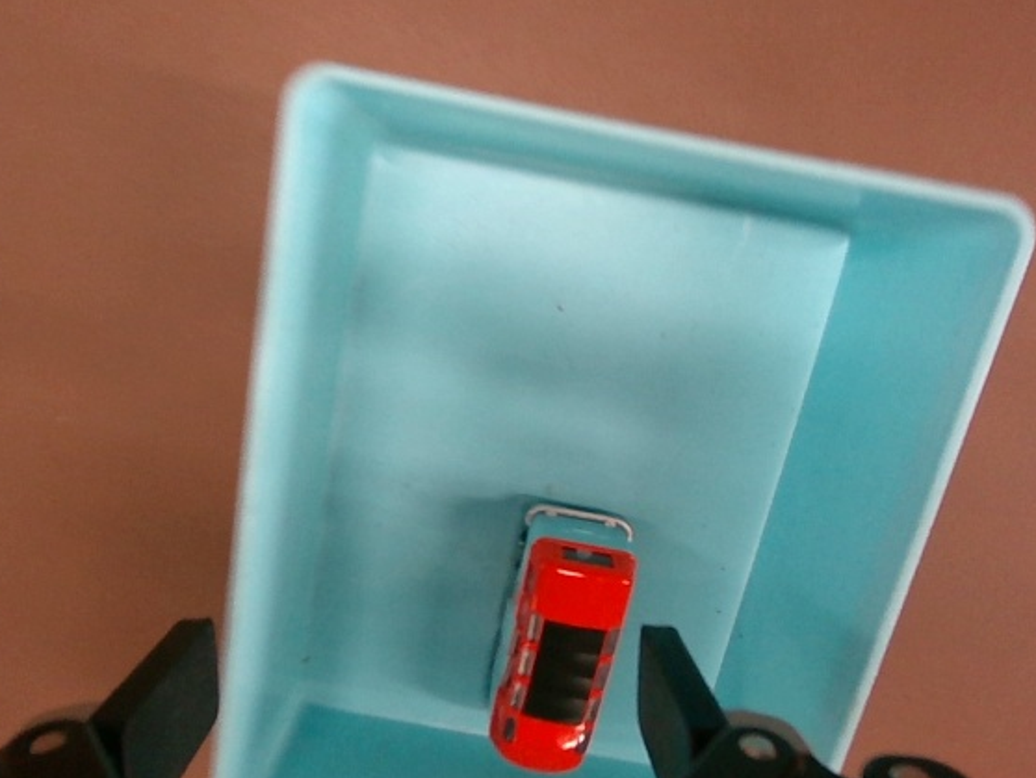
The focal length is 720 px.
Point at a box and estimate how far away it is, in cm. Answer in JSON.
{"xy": [314, 398], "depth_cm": 31.3}
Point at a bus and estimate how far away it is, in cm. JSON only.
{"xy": [565, 656], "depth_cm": 31.5}
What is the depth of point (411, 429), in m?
0.350
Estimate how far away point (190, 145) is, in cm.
32.2
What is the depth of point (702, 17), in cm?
30.6
